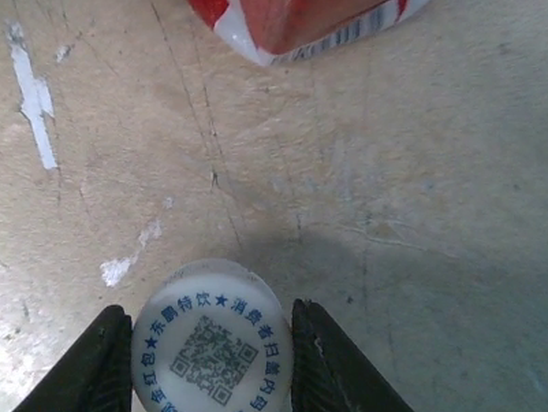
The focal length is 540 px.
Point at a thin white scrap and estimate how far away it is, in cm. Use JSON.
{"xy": [34, 99], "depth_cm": 13.1}
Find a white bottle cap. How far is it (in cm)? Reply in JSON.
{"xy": [211, 370], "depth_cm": 9.3}
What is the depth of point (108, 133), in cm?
12.9
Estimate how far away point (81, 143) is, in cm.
12.9
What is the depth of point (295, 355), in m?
0.09
